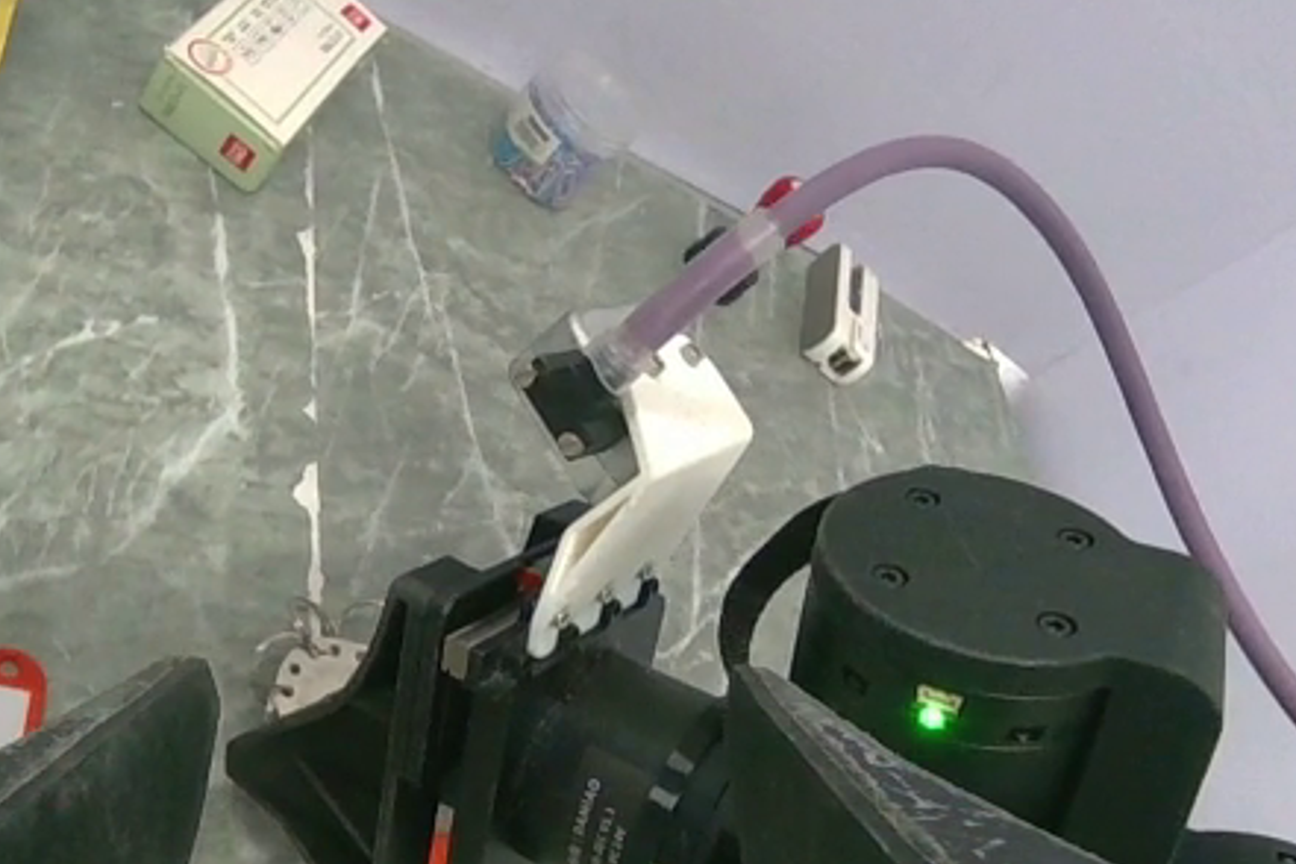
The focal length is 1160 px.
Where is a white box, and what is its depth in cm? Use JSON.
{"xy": [245, 74], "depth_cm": 44.7}
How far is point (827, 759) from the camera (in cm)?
10.8
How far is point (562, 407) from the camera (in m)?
0.25
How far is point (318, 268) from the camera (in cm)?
47.7
